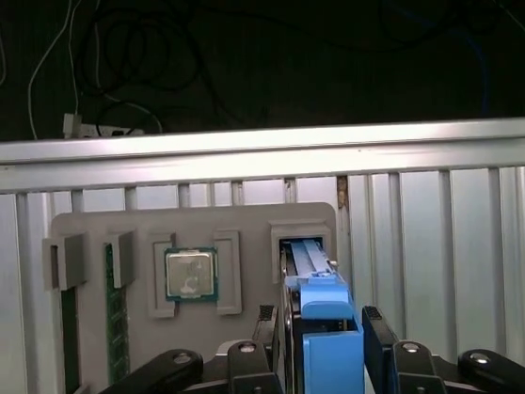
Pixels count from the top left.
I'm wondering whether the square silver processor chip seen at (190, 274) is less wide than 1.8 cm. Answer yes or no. no
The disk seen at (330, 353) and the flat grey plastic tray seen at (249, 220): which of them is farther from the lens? the flat grey plastic tray
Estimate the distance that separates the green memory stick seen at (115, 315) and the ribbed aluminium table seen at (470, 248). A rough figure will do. about 27 cm
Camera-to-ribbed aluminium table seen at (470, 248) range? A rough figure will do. about 29 cm
